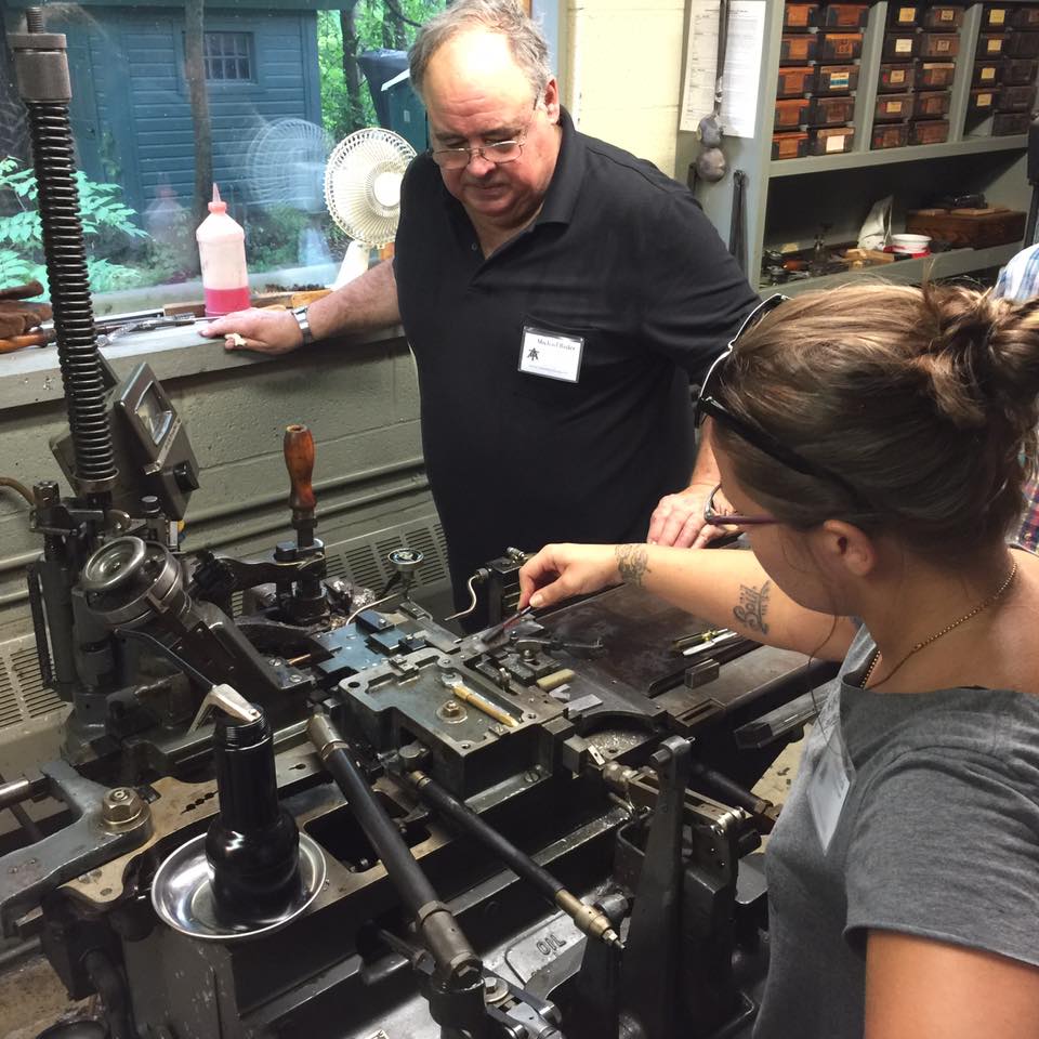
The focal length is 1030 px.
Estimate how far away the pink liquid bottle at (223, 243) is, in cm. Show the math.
Edge pixels: (213, 184), (229, 314)
True size ≈ 32.6 cm
Size in pixels = √((229 − 213)² + (314 − 184)²) = 131 px
Distance from the camera = focal length × true size / size in pixels = 1030 × 32.6 / 131 = 256.3 cm
